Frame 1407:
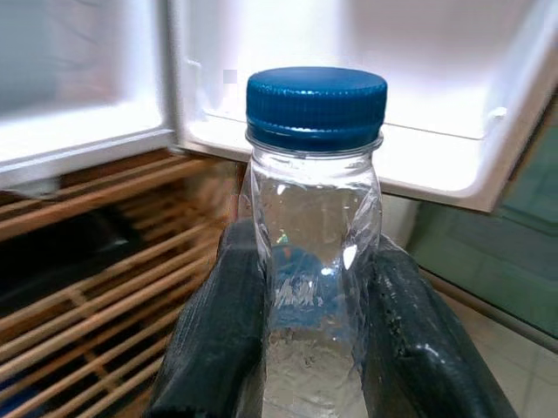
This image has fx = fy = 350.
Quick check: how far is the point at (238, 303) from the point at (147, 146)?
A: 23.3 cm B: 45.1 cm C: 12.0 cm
B

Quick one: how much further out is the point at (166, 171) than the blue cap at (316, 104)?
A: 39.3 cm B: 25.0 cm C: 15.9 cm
A

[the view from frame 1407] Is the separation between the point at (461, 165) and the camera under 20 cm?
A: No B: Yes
A

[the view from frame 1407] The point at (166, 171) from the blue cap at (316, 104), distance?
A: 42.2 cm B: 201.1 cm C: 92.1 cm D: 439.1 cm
A

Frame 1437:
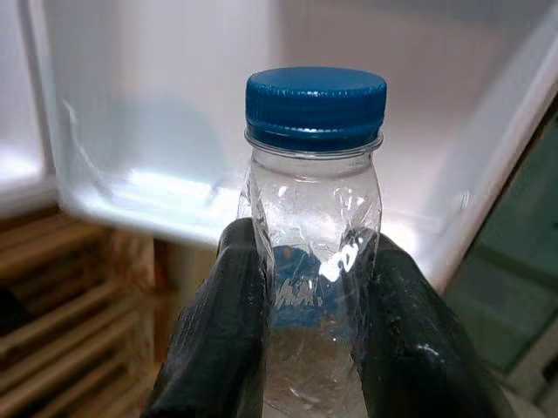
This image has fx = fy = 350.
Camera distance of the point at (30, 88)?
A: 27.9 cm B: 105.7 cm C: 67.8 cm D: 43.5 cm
A

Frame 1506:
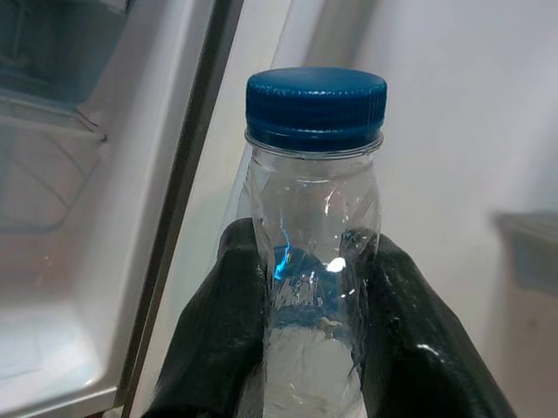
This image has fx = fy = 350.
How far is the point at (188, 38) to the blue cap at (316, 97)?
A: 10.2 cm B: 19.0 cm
B

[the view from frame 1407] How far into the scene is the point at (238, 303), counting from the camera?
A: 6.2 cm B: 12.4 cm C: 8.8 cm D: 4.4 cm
A

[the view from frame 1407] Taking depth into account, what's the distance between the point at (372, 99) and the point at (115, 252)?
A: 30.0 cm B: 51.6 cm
B

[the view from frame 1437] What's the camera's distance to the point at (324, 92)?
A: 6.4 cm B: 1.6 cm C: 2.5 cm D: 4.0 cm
A

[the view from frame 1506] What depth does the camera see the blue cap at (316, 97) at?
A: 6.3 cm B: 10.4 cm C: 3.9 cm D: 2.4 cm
A

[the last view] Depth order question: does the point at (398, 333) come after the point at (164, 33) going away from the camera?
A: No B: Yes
A

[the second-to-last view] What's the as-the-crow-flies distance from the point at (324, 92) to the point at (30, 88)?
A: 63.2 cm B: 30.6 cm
B

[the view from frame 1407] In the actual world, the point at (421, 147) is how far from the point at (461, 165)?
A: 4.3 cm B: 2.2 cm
A

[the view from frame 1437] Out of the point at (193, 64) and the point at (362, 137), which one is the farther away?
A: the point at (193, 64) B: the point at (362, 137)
A

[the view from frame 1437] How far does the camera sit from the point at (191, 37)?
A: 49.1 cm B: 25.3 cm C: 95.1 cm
B

